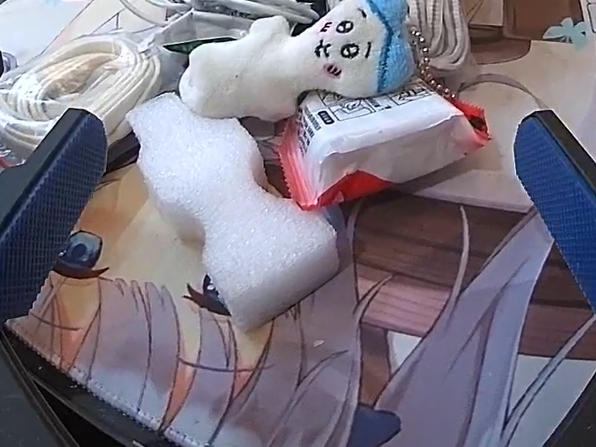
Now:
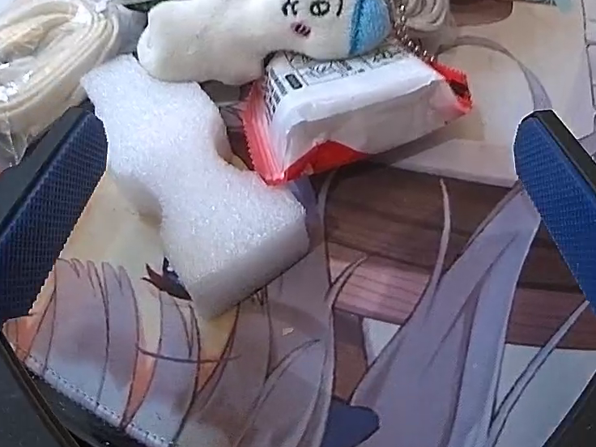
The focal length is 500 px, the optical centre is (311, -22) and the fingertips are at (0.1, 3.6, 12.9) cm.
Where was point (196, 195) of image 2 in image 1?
[236, 220]
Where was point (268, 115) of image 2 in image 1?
[302, 148]
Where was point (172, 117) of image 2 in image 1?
[213, 149]
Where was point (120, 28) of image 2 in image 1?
[161, 68]
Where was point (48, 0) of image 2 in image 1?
[91, 40]
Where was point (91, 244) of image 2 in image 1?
[135, 265]
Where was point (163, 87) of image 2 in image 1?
[205, 122]
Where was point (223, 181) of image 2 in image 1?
[261, 207]
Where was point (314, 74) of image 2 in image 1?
[345, 111]
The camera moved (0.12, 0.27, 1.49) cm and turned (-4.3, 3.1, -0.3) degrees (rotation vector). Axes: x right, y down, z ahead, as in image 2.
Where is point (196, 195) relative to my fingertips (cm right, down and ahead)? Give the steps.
Match in image 1: (236, 220)
Lens distortion: too large to triangulate
Depth by eye: about 12.0 cm
Right of the camera: about -3.0 cm
Down from the camera: about 5.7 cm
From the fingertips = (right, down, depth) - fingertips = (-3.0, 5.7, 12.0) - (0.1, 3.6, 12.9) = (-3.1, 2.1, -0.9) cm
Between the fingers? maybe
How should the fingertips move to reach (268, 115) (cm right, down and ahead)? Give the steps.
Match in image 1: (302, 148)
Lens distortion: small
With the camera's turn undone = (302, 148) rotated by (4.3, -3.1, 0.3) degrees = (275, 107)
Shift in y = 107 - 115 = -8 px, too small to triangulate
Depth by eye: about 14.4 cm
Right of the camera: about -1.3 cm
Down from the camera: about 4.1 cm
From the fingertips = (right, down, depth) - fingertips = (-1.3, 4.1, 14.4) - (0.1, 3.6, 12.9) = (-1.4, 0.5, 1.5) cm
Between the fingers? maybe
